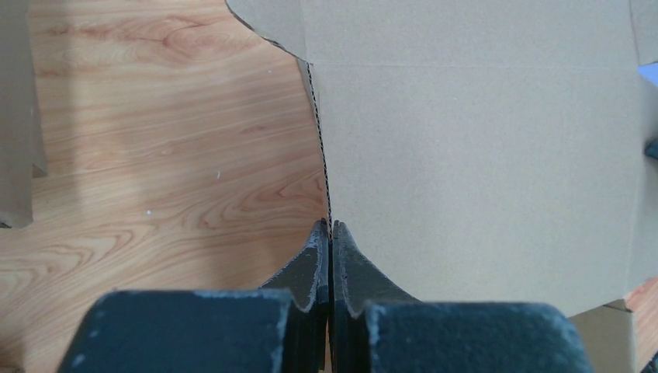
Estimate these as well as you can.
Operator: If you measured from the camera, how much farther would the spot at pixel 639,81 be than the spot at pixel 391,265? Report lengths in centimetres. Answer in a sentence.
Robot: Measured from the camera, the spot at pixel 639,81 sits behind the spot at pixel 391,265 by 6.4 cm.
